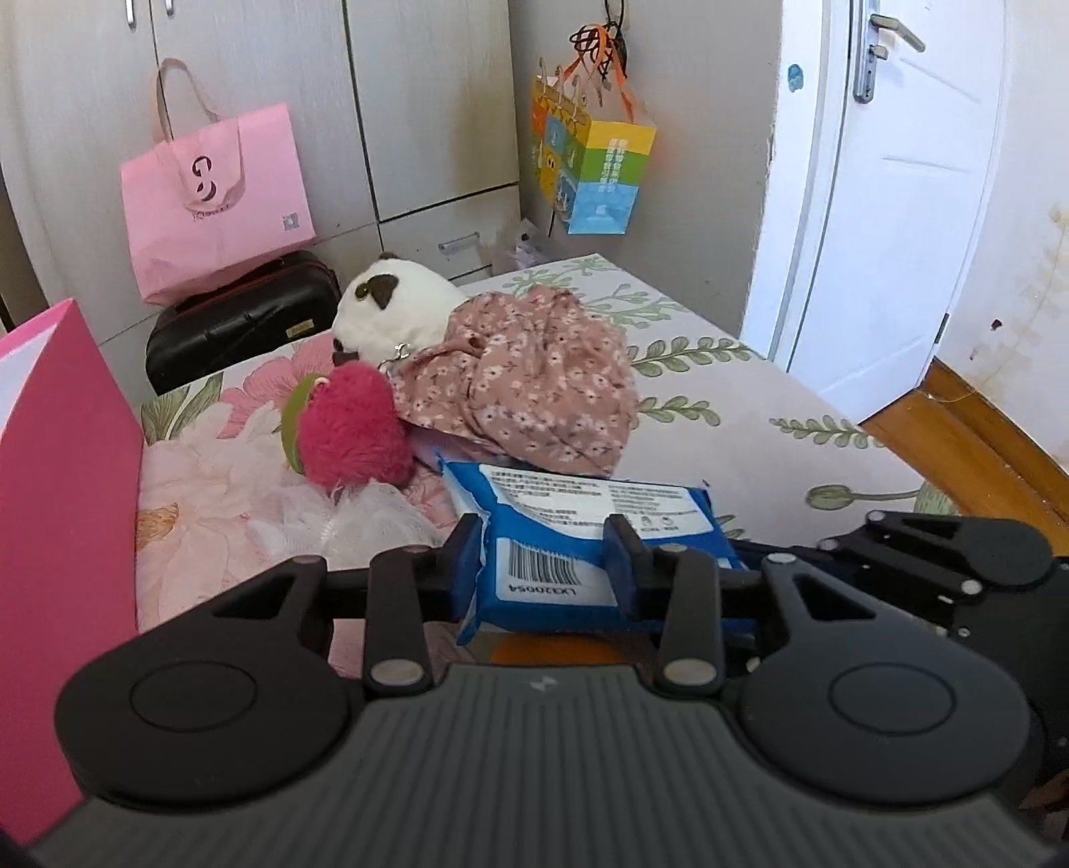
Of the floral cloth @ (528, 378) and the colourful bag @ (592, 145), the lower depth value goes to the floral cloth.
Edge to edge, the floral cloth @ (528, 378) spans 8.5 cm.
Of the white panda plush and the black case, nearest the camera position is the white panda plush.
